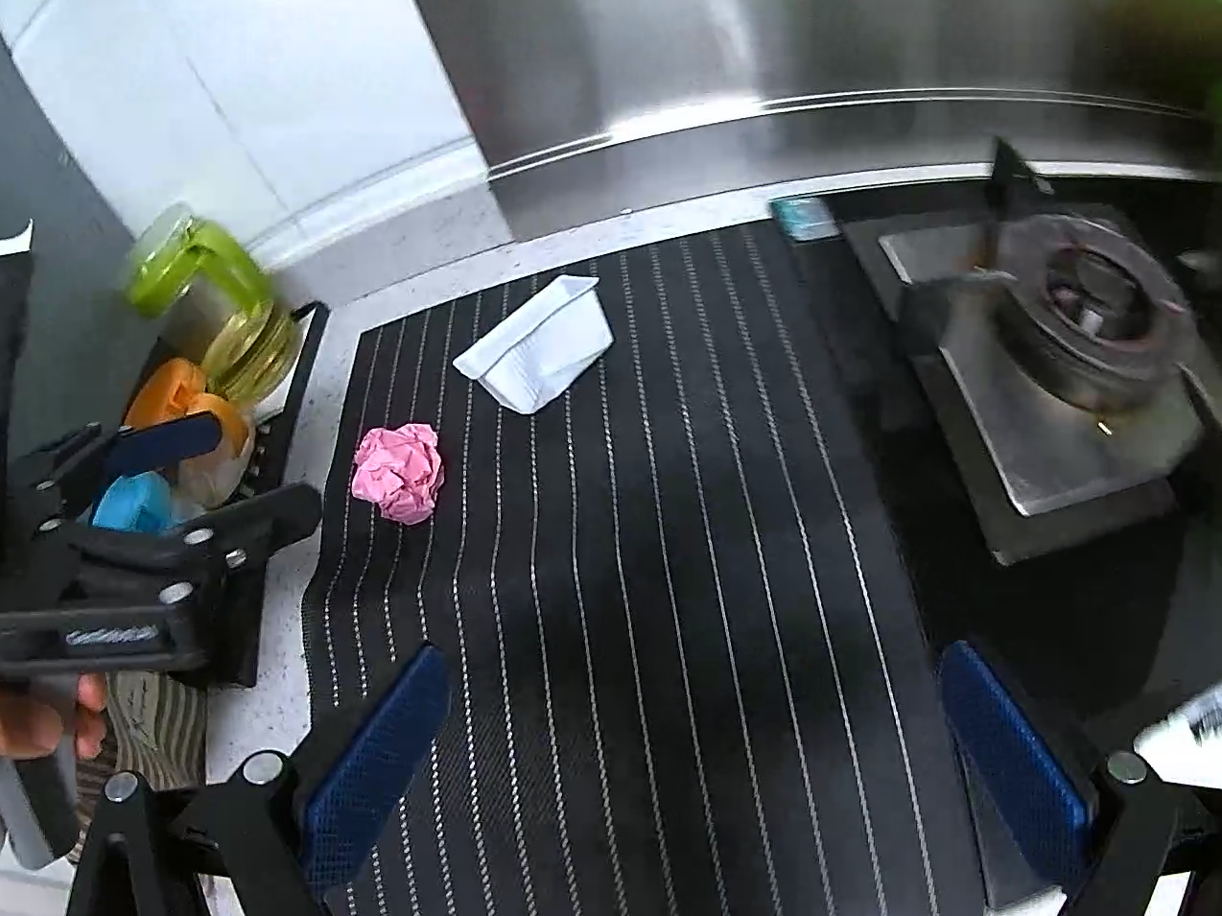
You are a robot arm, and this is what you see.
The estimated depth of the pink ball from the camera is 0.265 m.
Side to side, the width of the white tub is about 0.072 m.
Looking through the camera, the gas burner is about 0.238 m away.
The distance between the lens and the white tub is 0.283 m.
